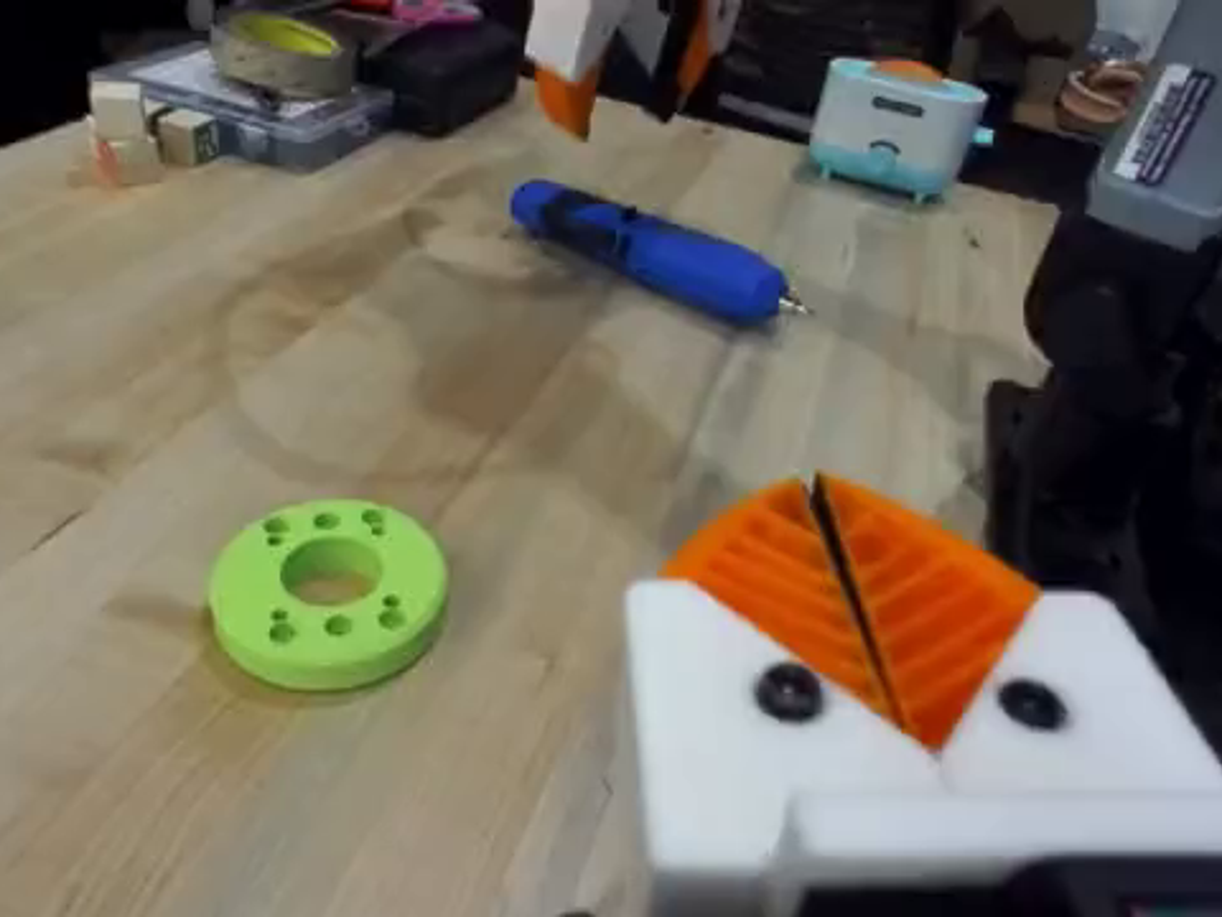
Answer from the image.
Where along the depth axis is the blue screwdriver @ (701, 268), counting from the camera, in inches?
22.9in
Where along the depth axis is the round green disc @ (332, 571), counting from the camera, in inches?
14.8in
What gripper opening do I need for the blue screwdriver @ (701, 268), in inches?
1.6in
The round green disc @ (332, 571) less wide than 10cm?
yes
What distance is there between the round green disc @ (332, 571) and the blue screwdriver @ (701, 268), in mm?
317mm
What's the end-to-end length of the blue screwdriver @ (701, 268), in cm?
21.7cm
